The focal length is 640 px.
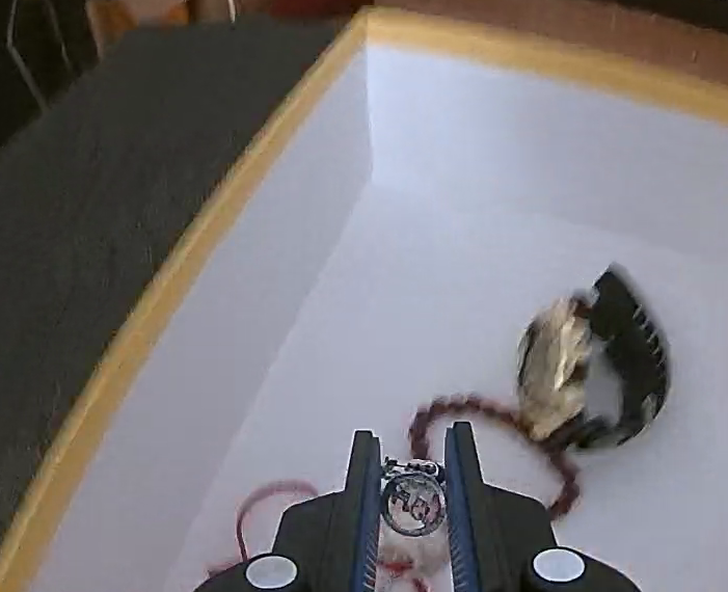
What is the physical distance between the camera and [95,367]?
0.299 meters

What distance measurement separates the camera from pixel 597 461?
0.835 ft

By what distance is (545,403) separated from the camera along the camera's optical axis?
0.243 m

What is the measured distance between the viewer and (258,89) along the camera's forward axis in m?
0.434

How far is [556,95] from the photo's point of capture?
0.276m

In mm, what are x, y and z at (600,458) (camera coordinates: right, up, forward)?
(101, -70, 255)

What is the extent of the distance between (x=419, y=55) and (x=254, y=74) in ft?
0.655

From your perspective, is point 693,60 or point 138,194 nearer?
point 138,194

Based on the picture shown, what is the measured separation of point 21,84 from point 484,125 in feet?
2.960

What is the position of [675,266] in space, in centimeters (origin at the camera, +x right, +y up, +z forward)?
(16.7, 1.6, 31.3)

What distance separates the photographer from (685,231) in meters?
0.304

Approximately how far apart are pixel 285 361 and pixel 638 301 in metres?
0.164

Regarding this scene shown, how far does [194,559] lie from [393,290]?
15.8 cm

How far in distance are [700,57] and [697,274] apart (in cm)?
122.5

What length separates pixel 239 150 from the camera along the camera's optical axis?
393mm

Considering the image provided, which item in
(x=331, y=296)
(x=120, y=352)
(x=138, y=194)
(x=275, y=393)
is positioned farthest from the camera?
(x=138, y=194)

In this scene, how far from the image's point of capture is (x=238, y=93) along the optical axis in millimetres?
432

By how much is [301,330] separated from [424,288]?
64 mm

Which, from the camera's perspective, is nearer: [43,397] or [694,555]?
[694,555]

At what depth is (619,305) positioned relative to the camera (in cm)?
27.4

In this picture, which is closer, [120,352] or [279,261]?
[120,352]

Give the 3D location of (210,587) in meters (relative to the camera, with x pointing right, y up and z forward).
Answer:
(-0.020, -0.038, 0.076)

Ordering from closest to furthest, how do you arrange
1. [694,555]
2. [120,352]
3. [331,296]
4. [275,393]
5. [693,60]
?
1. [120,352]
2. [694,555]
3. [275,393]
4. [331,296]
5. [693,60]
